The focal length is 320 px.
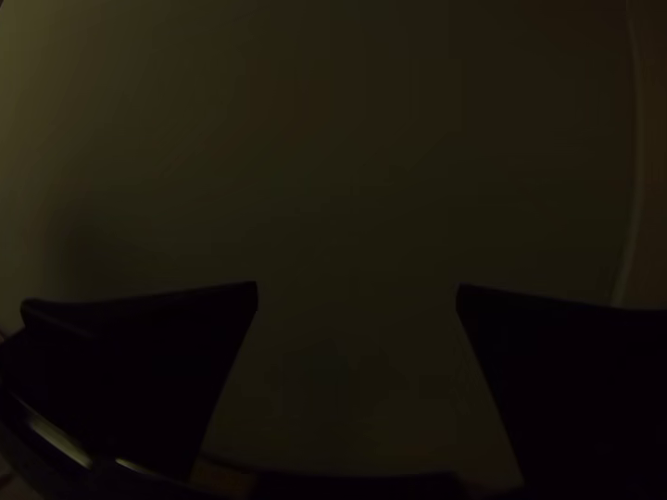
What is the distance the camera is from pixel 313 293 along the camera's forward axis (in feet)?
1.410

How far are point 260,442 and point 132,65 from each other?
2.176 feet

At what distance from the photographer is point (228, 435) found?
0.464 meters

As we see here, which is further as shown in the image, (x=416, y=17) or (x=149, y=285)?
(x=149, y=285)

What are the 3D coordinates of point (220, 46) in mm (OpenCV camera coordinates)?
(-174, -292, 378)

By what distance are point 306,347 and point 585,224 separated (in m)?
0.494

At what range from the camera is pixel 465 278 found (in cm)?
42.6

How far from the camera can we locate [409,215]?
0.414 m

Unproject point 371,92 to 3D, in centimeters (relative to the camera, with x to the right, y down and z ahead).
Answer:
(5.0, -21.1, 38.7)

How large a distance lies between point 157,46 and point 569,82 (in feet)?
2.281

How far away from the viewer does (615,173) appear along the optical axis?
399 mm

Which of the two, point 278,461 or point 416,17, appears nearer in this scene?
point 416,17

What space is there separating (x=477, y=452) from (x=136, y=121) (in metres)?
0.827

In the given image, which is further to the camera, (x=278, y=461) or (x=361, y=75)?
(x=278, y=461)

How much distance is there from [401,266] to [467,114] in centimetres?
23.4

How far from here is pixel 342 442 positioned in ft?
1.521

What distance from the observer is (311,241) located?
16.53 inches

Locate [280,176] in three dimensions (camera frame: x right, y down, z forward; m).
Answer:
(-0.071, -0.096, 0.408)

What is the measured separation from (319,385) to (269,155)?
33.8cm

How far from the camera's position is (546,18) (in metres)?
0.348

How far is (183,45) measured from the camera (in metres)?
0.378
